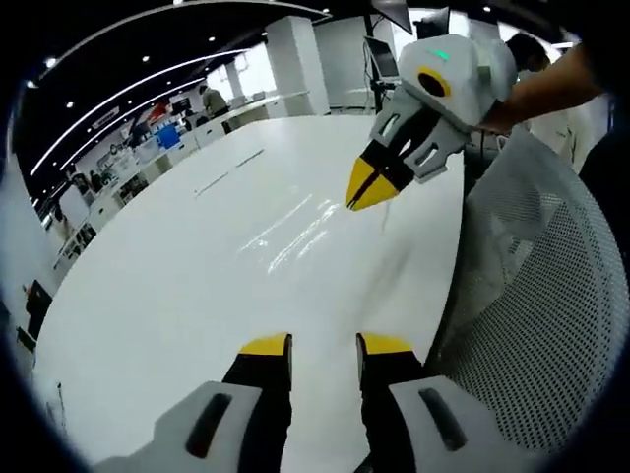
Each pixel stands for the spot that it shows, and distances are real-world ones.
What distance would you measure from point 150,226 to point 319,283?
0.524m

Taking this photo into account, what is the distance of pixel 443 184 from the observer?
33.7 cm

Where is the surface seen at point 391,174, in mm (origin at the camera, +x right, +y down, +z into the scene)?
(63, -56, 173)

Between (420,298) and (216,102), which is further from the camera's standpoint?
(216,102)

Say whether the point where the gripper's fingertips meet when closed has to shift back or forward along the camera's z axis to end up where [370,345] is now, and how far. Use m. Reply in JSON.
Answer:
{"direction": "back", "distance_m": 0.034}

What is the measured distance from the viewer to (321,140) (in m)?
0.600

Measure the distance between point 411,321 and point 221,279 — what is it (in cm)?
24.6

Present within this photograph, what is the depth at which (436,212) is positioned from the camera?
287 mm

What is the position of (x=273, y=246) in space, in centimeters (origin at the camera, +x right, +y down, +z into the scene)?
(-6.8, 1.2, 29.5)

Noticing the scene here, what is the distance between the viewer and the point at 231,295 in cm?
24.4

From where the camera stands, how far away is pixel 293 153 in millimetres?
554

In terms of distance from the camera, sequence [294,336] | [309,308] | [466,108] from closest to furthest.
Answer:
1. [466,108]
2. [294,336]
3. [309,308]

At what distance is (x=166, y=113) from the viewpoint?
4444 mm

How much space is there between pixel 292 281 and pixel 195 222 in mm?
288

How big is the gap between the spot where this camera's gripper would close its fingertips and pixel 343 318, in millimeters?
88

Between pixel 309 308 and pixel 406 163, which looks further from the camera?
pixel 309 308

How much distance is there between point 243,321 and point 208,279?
10.0 centimetres

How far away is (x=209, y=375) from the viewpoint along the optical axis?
0.166 m

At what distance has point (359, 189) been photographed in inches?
7.62

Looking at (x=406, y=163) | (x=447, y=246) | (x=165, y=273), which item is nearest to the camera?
(x=406, y=163)

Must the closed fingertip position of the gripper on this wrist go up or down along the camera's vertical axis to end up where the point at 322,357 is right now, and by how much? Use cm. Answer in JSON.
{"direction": "down", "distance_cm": 6.2}

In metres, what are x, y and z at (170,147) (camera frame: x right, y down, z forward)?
(-1.619, -0.982, 1.662)

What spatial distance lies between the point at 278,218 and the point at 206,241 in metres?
0.139

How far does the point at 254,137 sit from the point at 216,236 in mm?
651

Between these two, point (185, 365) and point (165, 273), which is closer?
point (185, 365)

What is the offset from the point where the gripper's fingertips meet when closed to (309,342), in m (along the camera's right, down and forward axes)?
(-0.008, 0.053, 0.064)

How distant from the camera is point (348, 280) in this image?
23.4 cm
